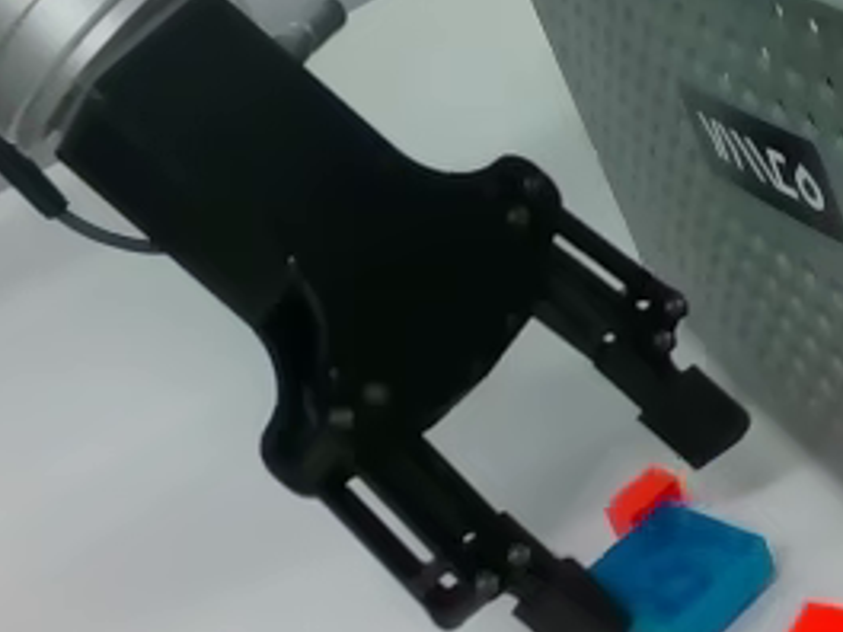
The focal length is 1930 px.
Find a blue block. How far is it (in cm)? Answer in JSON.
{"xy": [688, 572], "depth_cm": 39.4}
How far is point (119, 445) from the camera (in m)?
0.547
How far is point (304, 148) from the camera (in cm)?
37.1
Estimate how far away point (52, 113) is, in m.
0.368
